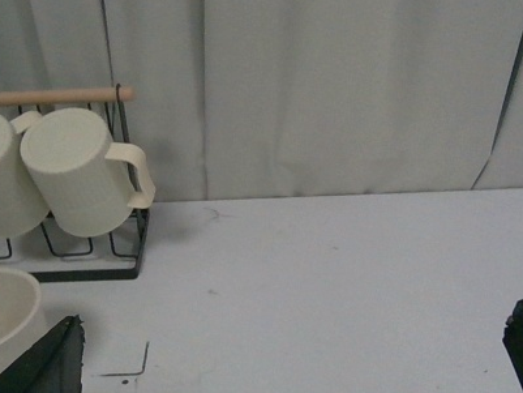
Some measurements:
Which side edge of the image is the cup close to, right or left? Left
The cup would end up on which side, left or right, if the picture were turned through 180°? Right
